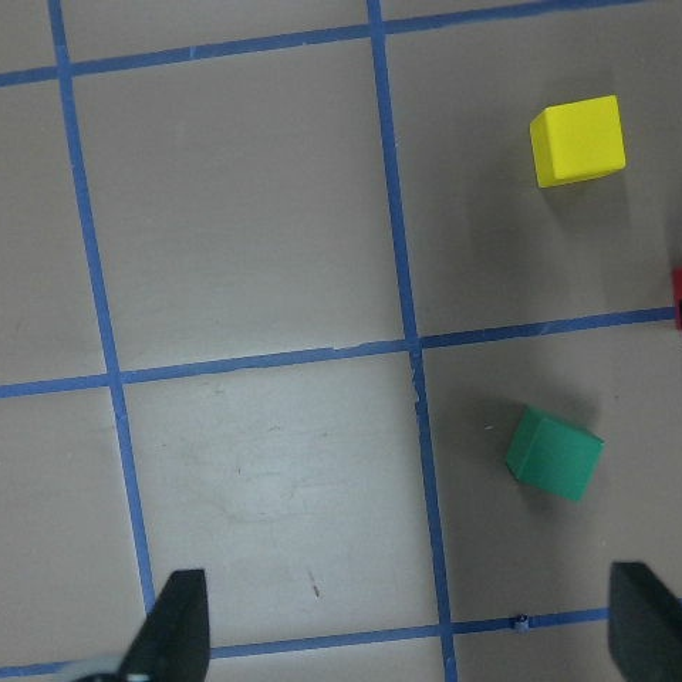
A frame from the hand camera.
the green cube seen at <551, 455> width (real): 2.4 in
